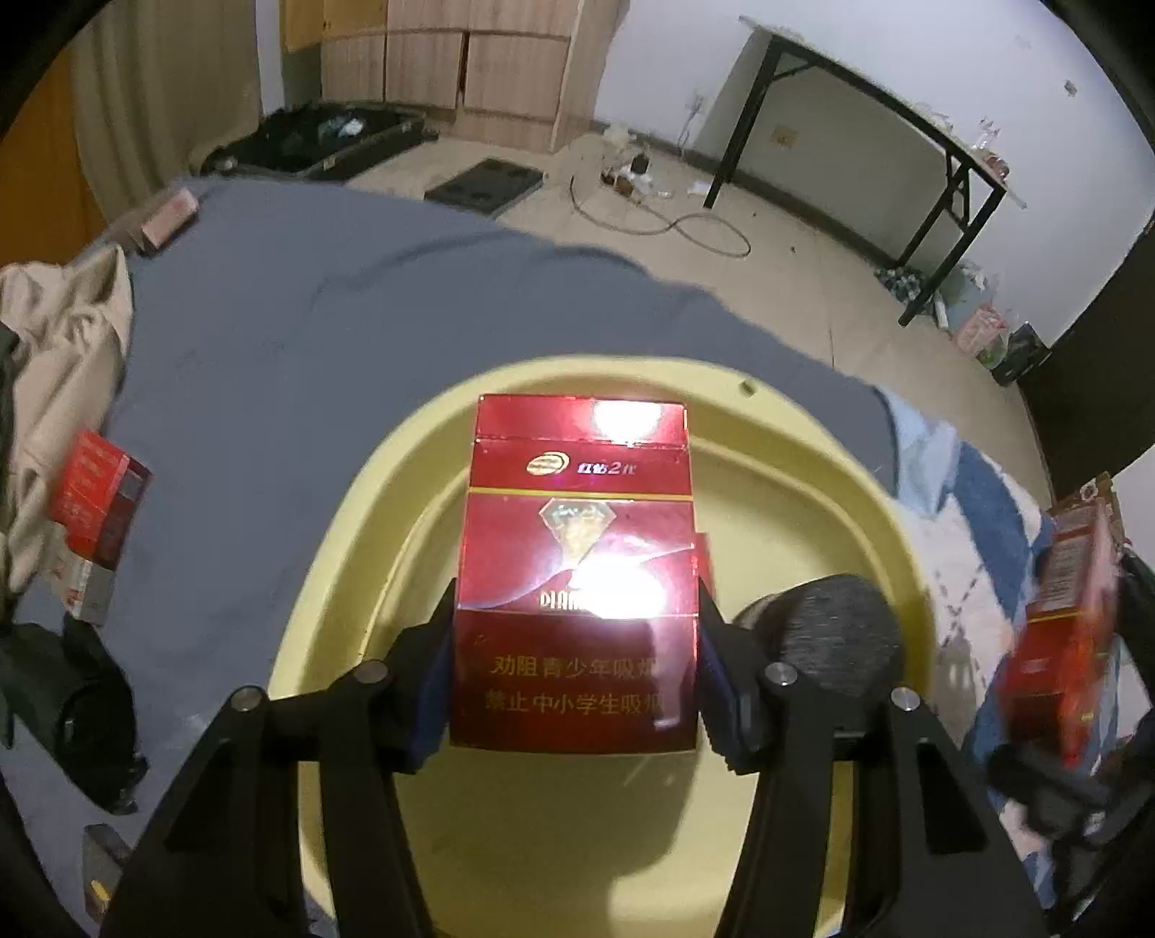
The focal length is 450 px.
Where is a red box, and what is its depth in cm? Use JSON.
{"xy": [575, 623], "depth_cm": 9.2}
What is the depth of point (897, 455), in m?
0.222
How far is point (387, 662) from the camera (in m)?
0.079
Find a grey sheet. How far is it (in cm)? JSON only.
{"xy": [307, 314], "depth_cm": 19.1}
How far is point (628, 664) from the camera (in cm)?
9.0
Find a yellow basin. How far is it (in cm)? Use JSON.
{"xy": [812, 512], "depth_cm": 17.2}
